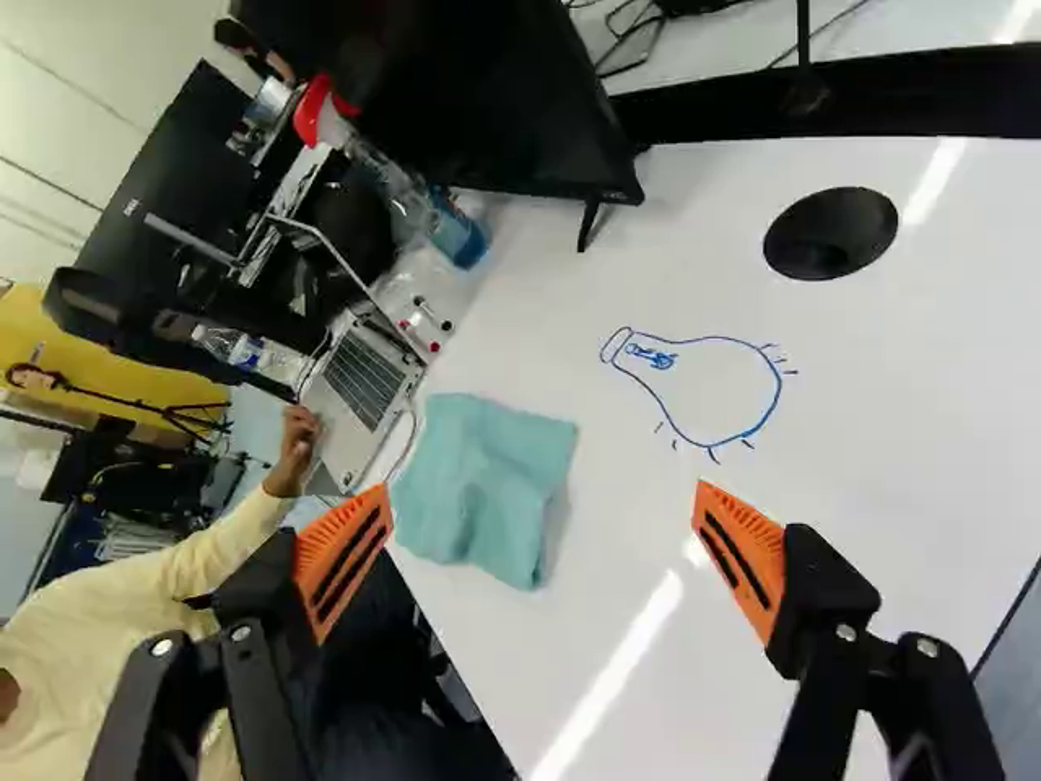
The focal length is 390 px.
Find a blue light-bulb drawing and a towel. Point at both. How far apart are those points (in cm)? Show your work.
Blue light-bulb drawing: at (709, 391), depth ≈ 32.7 cm
Towel: at (479, 479), depth ≈ 39.6 cm
Offset in the image plane ≈ 22.2 cm
Depth offset = 39.6 - 32.7 = 6.9 cm
Distance = √(offset in the image plane² + depth offset²) = √(22.2² + 6.9²) = 23.2 cm
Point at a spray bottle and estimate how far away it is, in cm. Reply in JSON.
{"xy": [441, 222], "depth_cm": 55.6}
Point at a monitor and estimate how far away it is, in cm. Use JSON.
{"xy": [472, 98], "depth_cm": 37.9}
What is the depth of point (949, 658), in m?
0.097
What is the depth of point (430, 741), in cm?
64.5
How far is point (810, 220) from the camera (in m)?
0.325
